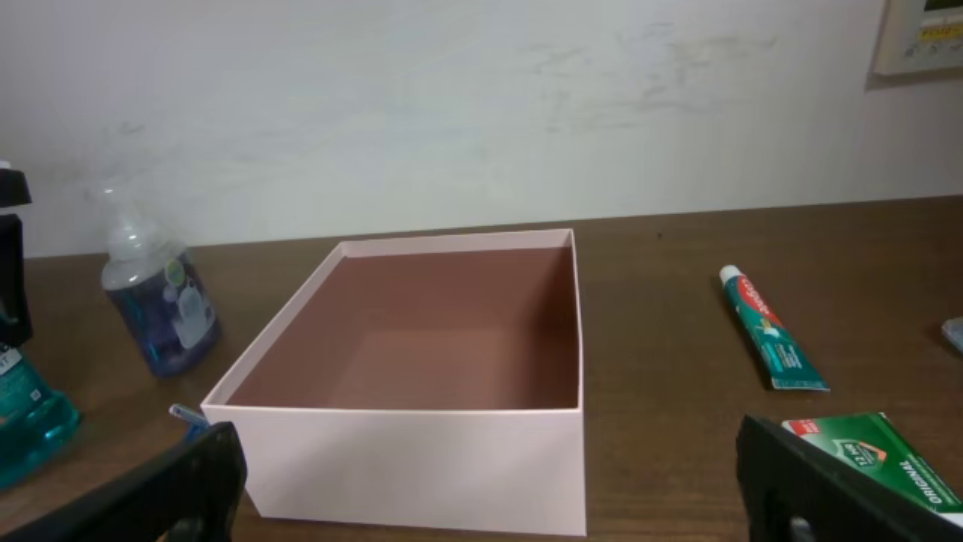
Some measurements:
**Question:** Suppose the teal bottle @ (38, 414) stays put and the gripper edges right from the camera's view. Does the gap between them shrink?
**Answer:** no

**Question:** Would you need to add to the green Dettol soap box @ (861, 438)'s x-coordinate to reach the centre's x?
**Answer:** no

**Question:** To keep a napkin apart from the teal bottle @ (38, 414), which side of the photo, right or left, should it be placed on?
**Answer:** right

